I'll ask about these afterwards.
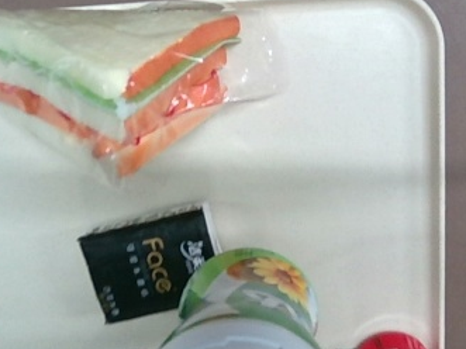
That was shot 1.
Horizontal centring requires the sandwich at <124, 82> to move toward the right.
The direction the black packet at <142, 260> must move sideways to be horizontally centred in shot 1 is right.
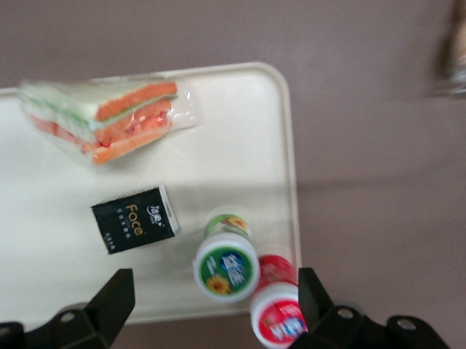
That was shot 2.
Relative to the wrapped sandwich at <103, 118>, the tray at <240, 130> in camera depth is farther.
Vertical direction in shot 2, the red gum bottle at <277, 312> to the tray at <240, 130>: up.
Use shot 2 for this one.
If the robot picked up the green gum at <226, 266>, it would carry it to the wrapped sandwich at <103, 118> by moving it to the left in the frame.
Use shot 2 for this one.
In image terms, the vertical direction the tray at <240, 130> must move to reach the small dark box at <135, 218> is down.
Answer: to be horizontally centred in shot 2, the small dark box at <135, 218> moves right.
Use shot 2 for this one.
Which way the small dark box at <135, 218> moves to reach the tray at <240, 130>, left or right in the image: right.
